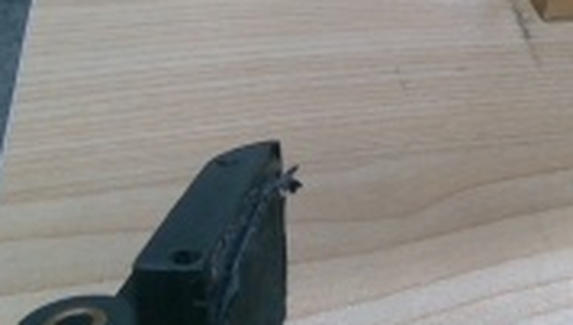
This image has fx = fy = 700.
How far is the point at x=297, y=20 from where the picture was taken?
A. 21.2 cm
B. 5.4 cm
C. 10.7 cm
A
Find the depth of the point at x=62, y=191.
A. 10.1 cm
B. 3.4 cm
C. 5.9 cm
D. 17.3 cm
D
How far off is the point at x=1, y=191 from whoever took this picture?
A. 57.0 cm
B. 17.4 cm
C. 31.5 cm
B
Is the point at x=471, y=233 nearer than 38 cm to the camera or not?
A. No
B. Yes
B
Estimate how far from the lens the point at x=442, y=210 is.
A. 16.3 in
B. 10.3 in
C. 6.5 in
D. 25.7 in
C
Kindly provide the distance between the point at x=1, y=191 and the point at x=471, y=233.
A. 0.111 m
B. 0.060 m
A
